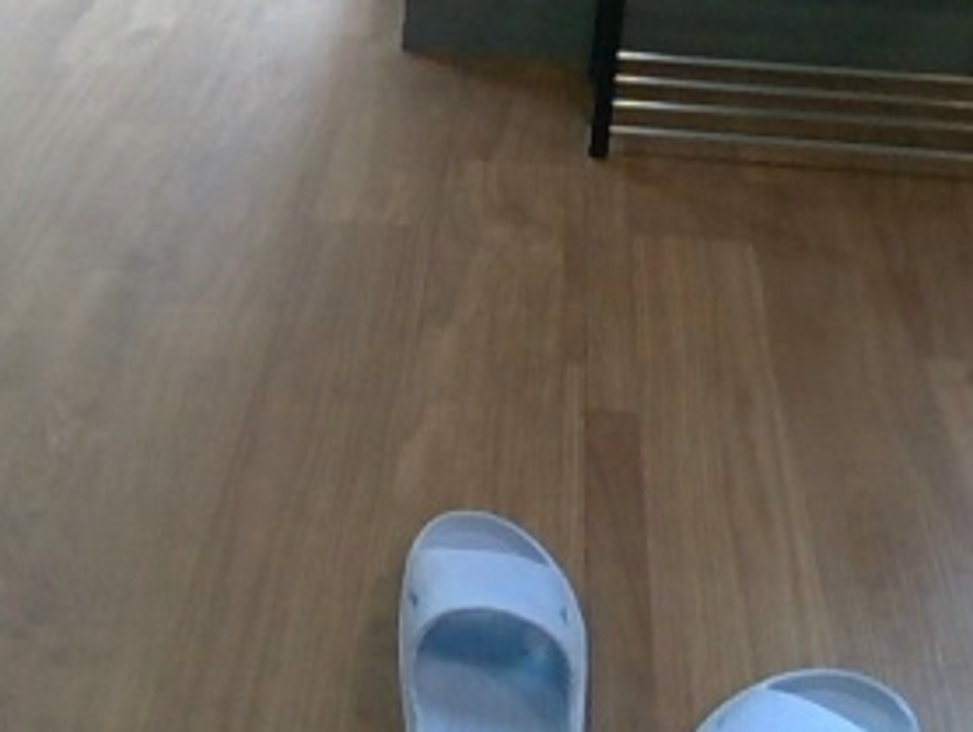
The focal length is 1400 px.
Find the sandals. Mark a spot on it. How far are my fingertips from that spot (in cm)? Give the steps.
Where the fingertips would meet: pixel (535, 583), depth ~ 10.2 cm
Sandals: pixel (491, 702), depth ~ 67.3 cm
Ahead = object depth - fingertip depth = 67.3 - 10.2 = 57.1 cm
Right of the fingertips ~ 2.9 cm
Down from the fingertips ~ 17.8 cm
Distance = sqrt(ahead**2 + right**2 + down**2) = sqrt(57.1**2 + 2.9**2 + 17.8**2) = 59.9 cm
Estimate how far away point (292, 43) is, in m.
1.449
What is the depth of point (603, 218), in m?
1.146
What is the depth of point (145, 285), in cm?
105.4
